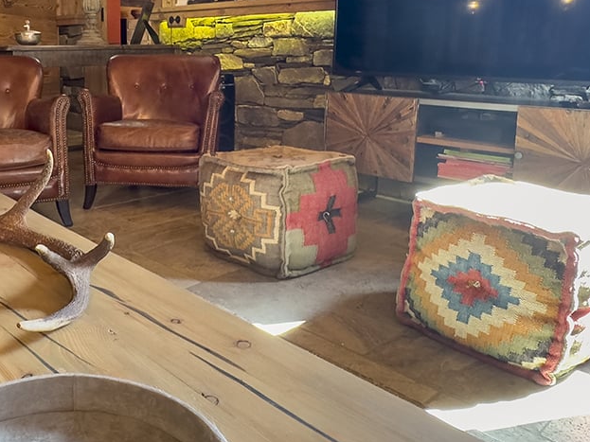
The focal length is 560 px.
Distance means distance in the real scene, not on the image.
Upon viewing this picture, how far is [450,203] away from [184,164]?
4.67ft

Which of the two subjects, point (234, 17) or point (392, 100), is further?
point (234, 17)

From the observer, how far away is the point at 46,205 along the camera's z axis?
2.68 m

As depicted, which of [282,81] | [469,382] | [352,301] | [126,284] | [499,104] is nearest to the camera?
[126,284]

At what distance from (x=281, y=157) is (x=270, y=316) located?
64cm

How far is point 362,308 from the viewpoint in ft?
6.32

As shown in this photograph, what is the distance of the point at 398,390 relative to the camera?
1.51 meters

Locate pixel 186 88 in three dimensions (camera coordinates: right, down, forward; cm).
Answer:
(-62, -74, 300)

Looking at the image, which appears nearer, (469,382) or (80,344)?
(80,344)

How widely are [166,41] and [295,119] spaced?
1.35 m

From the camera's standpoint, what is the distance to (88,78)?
4303 millimetres

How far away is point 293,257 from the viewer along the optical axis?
6.80 ft

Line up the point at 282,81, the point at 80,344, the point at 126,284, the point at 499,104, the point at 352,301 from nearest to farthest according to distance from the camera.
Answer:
the point at 80,344
the point at 126,284
the point at 352,301
the point at 499,104
the point at 282,81

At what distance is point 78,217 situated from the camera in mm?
2631

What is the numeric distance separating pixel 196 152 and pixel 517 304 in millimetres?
1613

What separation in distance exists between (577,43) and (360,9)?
39.1 inches

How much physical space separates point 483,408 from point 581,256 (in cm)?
42

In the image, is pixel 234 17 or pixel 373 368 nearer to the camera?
pixel 373 368

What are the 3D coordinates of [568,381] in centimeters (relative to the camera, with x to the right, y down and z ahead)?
(65, 37, 167)

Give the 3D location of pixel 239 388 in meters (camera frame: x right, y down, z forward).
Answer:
(-0.08, 0.19, 0.70)

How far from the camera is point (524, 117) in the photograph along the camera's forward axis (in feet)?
8.14

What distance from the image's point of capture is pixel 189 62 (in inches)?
119

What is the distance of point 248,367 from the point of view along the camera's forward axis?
0.74m
